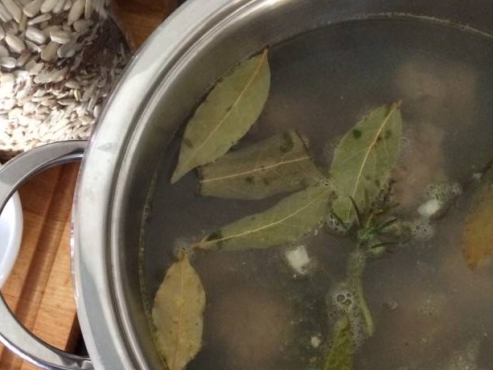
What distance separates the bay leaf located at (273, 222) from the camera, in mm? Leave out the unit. 498
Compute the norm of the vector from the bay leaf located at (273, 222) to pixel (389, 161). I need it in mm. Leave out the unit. 61
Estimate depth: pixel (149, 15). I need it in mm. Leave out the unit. 599
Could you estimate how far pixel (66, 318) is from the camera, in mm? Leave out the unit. 550
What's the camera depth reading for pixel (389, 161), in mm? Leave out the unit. 507
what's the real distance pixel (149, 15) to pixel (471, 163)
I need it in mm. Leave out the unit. 203
